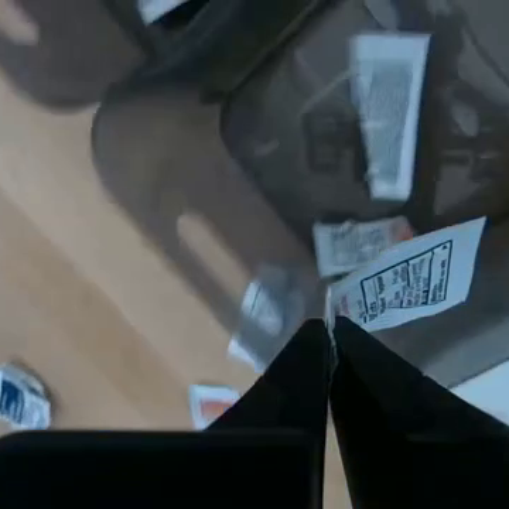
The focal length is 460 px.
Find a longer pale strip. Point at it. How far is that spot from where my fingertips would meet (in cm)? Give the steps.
Where the fingertips would meet: pixel (321, 334), depth ≈ 10.9 cm
Longer pale strip: pixel (389, 94), depth ≈ 17.9 cm
Forward = object depth - fingertip depth = 17.9 - 10.9 = 7.0 cm
Right of the fingertips ≈ 3.3 cm
Down from the fingertips ≈ -8.2 cm
Straight-line distance = sqrt(forward^2 + right^2 + down^2) = sqrt(7.0^2 + 3.3^2 + (-8.2)^2) = 11.3 cm
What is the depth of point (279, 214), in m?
0.223
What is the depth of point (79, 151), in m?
0.239
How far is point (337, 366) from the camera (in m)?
0.085
